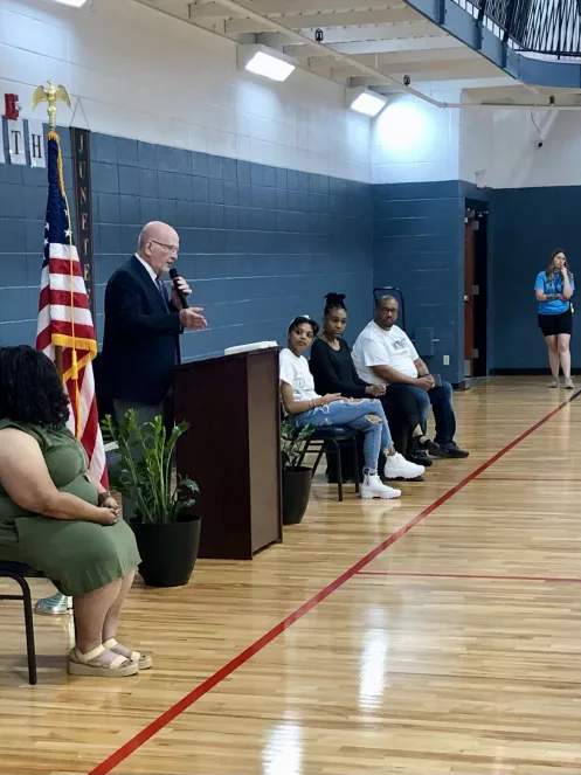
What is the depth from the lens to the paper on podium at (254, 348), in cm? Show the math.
Edges: (224, 351), (277, 343)
Physical size across the line of sight ≈ 25.2 cm
Apparent size = √((277 - 224)² + (351 - 343)²) = 54 px
Focal length ≈ 1250 px
Depth = focal length · physical size / apparent size = 1250 · 25.2 / 54 = 583.3 cm
